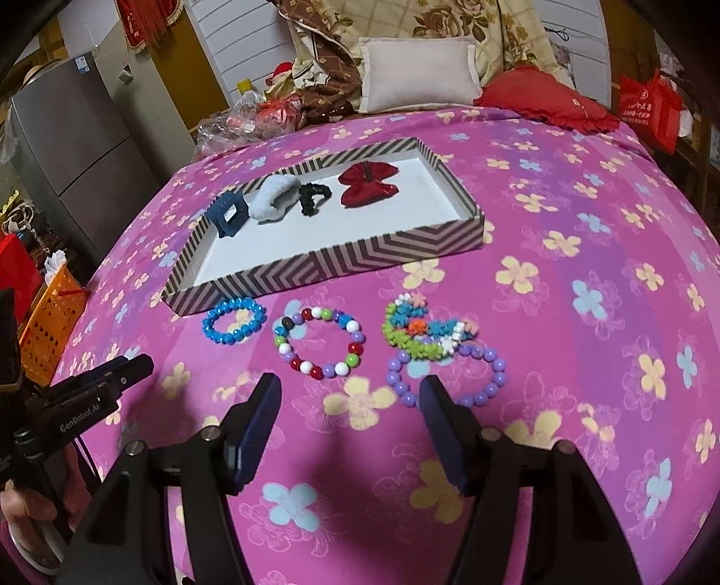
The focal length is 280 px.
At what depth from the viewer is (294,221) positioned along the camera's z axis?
0.326 metres

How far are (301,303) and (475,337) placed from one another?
0.146 m

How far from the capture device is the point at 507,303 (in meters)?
0.183

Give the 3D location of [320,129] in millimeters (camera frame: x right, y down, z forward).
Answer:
(-71, -467, 612)

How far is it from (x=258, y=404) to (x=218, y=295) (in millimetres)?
190

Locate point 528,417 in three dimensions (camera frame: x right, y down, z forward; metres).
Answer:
(0.110, 0.067, 0.131)

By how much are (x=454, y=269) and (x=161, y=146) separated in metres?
1.908

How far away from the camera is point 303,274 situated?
0.235 m

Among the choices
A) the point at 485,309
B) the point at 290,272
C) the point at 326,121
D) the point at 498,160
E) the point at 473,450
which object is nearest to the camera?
the point at 473,450

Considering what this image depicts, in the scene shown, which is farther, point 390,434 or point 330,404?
point 330,404

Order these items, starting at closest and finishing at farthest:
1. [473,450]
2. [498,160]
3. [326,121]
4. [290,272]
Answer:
[473,450]
[290,272]
[498,160]
[326,121]

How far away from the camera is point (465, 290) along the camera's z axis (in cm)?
20.1

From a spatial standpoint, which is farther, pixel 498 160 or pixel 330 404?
pixel 498 160

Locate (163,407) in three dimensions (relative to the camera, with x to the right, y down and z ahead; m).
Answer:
(-0.177, 0.095, 0.208)

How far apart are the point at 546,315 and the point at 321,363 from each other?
0.568 feet

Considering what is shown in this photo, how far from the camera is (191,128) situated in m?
1.087

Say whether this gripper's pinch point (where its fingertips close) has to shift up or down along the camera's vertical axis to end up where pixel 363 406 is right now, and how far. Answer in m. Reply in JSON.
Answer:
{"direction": "down", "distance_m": 0.027}

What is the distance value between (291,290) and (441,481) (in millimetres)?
199

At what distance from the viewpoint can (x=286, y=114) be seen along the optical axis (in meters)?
0.766

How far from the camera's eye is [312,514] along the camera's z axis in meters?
0.131

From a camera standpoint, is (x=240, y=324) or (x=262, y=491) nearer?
(x=262, y=491)

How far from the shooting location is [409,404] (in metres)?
0.158

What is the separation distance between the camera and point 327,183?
0.368m

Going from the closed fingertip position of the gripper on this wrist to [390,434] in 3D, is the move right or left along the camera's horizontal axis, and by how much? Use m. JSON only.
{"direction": "right", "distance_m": 0.025}

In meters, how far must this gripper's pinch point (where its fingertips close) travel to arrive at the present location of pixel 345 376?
0.057

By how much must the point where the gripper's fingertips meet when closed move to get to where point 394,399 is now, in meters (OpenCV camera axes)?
(0.029, 0.022, 0.037)

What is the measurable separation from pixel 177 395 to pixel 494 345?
26.9 cm
